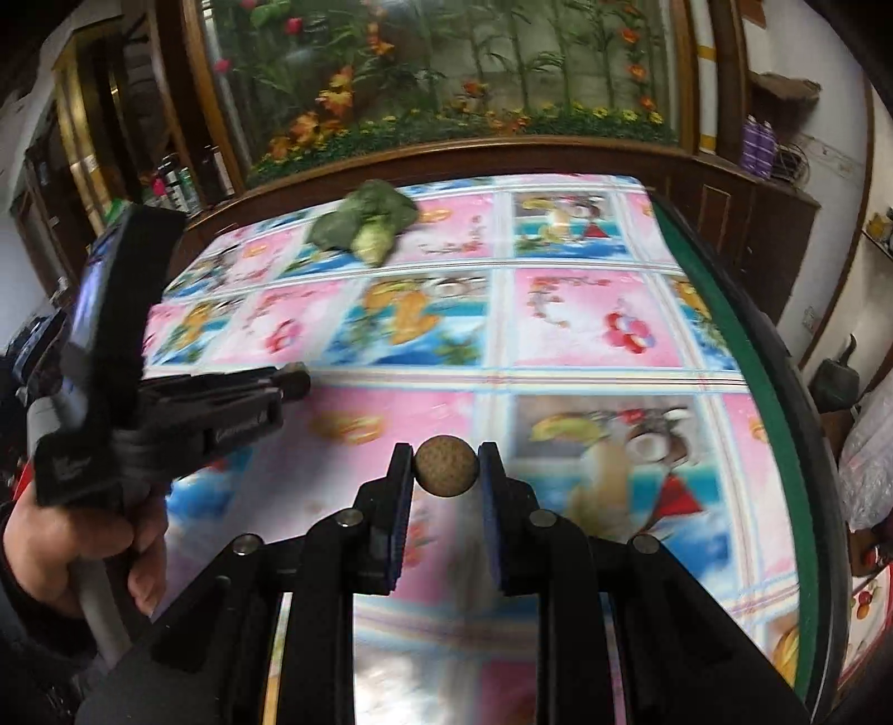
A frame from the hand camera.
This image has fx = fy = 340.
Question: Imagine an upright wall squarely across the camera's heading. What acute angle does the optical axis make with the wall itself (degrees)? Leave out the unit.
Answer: 46

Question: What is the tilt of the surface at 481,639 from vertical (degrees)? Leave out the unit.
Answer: 90

